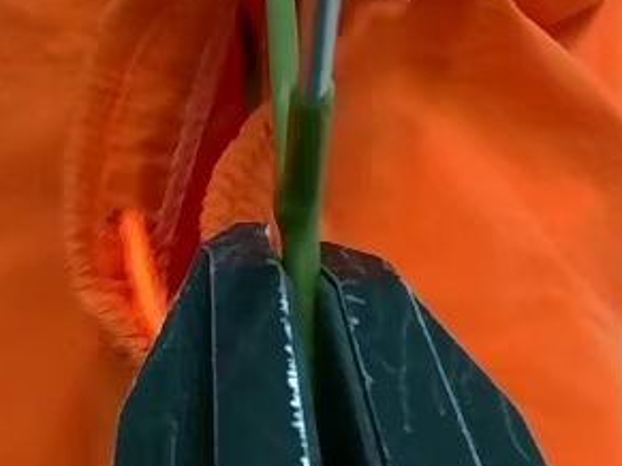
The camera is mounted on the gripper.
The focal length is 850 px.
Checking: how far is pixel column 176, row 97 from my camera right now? 13.3 cm.
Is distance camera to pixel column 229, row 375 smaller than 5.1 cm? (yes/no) No.
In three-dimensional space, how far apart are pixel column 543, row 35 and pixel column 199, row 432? 18.2 cm.
